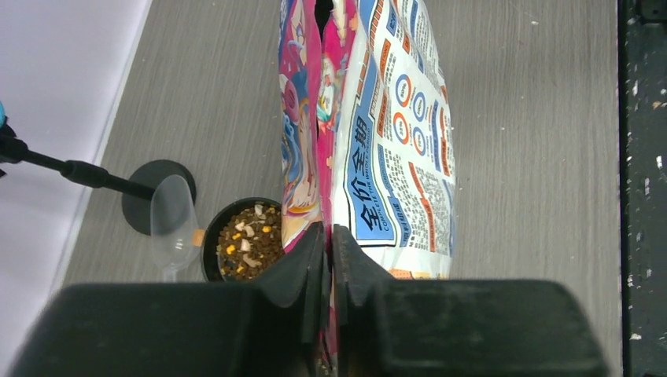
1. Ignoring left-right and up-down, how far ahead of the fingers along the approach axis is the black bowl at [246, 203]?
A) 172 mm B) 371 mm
A
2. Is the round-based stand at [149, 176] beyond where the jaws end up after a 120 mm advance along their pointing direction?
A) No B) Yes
B
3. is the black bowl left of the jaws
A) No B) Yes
B
